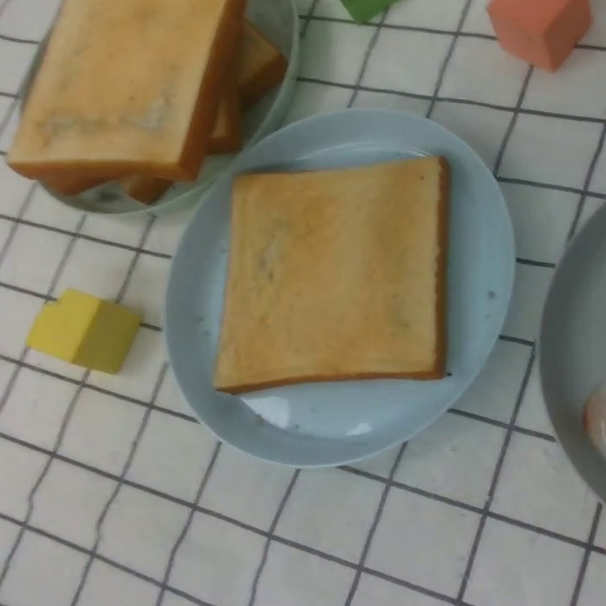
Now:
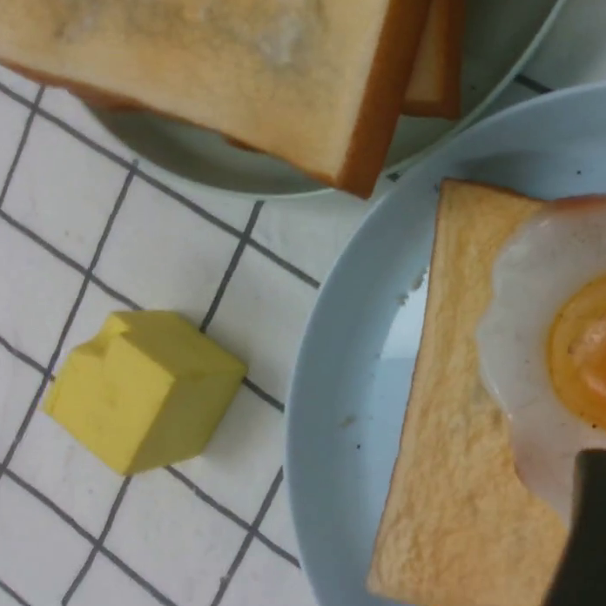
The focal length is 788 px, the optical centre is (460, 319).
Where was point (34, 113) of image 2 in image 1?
[18, 223]
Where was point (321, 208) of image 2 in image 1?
[179, 221]
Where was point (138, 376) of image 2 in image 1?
[80, 302]
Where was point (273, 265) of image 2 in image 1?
[155, 258]
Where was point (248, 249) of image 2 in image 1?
[141, 255]
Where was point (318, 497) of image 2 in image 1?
[185, 355]
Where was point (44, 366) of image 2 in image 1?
[18, 357]
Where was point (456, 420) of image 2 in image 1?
[252, 285]
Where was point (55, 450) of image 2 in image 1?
[23, 404]
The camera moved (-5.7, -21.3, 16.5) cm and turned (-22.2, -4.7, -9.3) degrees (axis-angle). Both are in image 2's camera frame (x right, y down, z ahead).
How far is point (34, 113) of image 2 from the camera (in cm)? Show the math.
In image 1: (18, 223)
Lens distortion: small
With the camera's turn undone = (18, 223) rotated by (22.2, 4.7, 9.3) degrees = (90, -185)
Disparity in y = -185 - 113 = -298 px
Pixels from centre = -185 - 319 = -504 px
Depth = (focal length · move down - pixels from centre · move ahead) / disparity = (788 · (-21.3) - (-504) · 16.5) / (-298) = (-16784.4 - (-8316)) / (-298) = -8468.4 / (-298) = 28.4 cm
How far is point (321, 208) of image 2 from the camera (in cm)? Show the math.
In image 1: (179, 221)
Lens distortion: small
With the camera's turn undone = (179, 221) rotated by (22.2, 4.7, 9.3) degrees = (263, -162)
Disparity in y = -162 - 208 = -370 px
Pixels from centre = -162 - 319 = -481 px
Depth = (focal length · move down - pixels from centre · move ahead) / disparity = (788 · (-21.3) - (-481) · 16.5) / (-370) = (-16784.4 - (-7936.5)) / (-370) = -8847.9 / (-370) = 23.9 cm
